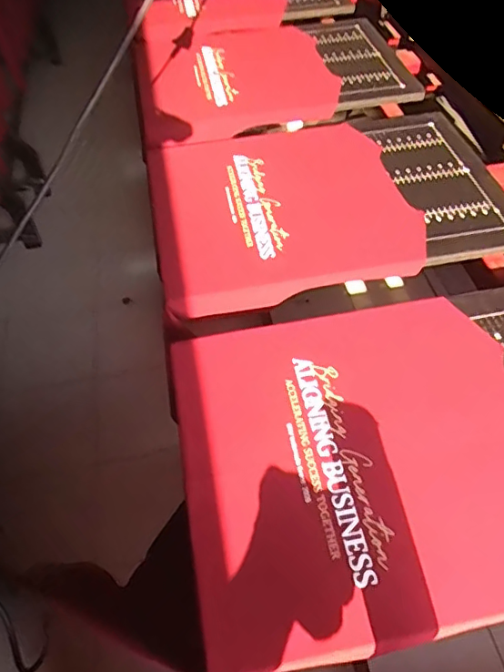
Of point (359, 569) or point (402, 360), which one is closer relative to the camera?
point (359, 569)

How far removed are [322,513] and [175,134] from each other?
89.8 centimetres

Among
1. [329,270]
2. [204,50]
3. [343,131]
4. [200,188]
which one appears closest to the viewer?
[329,270]

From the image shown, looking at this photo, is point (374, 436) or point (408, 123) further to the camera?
point (408, 123)

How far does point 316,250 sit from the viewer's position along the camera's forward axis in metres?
0.854

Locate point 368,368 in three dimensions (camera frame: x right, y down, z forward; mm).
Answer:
(154, 42, 700)

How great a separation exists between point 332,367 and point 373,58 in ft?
2.968

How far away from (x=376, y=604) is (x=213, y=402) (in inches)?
11.37

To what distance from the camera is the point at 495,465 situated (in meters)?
0.620

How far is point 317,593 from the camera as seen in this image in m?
0.532

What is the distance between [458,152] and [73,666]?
55.63 inches

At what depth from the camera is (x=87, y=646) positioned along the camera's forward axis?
1.263 m

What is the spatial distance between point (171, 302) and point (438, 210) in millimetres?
477

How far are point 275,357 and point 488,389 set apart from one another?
274 mm

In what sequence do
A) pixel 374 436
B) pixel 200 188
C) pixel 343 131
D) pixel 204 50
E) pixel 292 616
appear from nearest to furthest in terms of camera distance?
pixel 292 616
pixel 374 436
pixel 200 188
pixel 343 131
pixel 204 50

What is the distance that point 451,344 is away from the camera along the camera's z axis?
2.361ft

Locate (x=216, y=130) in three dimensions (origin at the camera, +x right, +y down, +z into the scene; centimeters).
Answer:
(-7.5, -43.9, 113.8)

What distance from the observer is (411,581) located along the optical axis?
53.3cm

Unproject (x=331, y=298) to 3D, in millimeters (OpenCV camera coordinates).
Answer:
(126, -60, 842)

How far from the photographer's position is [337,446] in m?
0.632

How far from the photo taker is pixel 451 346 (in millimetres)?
718

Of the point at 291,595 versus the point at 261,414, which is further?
the point at 261,414

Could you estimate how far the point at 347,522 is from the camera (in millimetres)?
575
